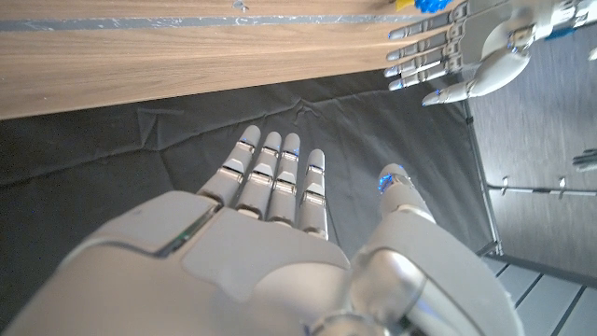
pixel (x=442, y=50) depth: 328 millimeters
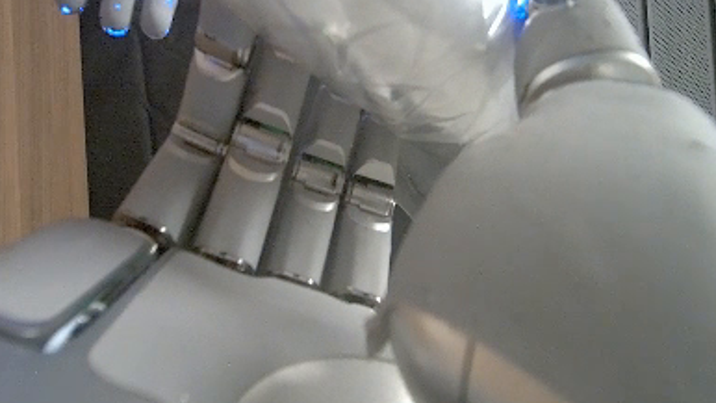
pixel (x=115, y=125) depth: 519 millimeters
